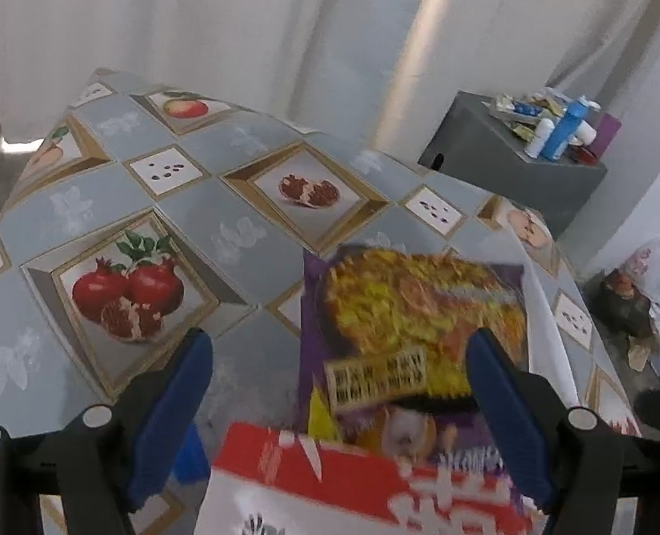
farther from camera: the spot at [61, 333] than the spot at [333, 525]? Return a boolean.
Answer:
true
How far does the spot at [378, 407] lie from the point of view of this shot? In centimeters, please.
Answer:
18.4
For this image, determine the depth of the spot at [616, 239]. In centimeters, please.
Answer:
122.8
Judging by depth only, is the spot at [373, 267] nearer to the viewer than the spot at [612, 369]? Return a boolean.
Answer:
true
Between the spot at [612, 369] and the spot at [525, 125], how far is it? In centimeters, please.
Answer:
81.6
